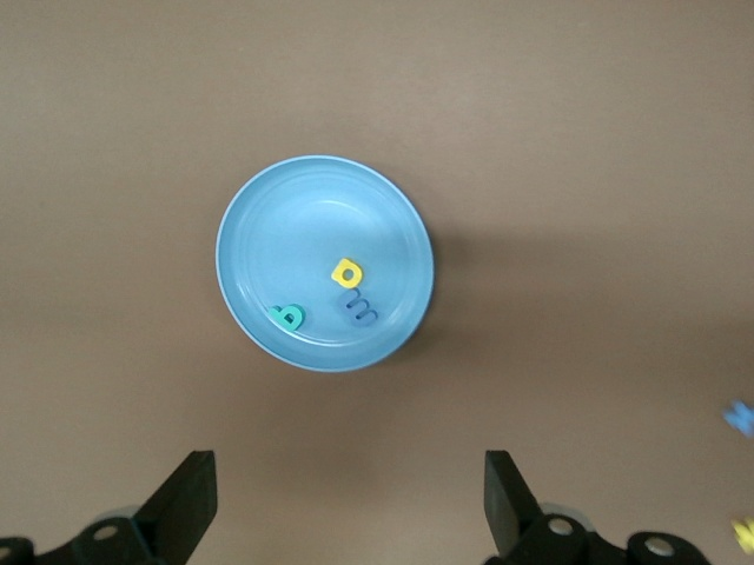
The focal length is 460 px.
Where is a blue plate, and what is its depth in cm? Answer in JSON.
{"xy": [315, 211], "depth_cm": 41.4}
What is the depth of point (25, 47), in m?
0.409
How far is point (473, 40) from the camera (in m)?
0.370
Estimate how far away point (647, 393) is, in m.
0.430
